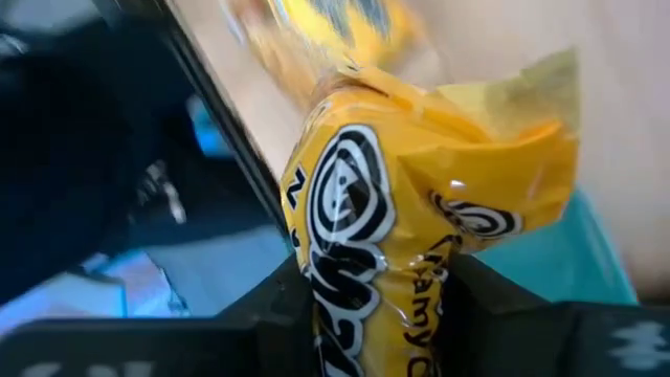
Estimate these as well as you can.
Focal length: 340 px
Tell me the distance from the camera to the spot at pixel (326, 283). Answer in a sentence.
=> Measured from the camera, the spot at pixel (326, 283) is 70 millimeters away.
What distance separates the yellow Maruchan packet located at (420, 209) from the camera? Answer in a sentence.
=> The depth of the yellow Maruchan packet located at (420, 209) is 65 millimeters.
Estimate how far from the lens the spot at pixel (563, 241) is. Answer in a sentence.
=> The spot at pixel (563, 241) sits 252 millimeters from the camera.
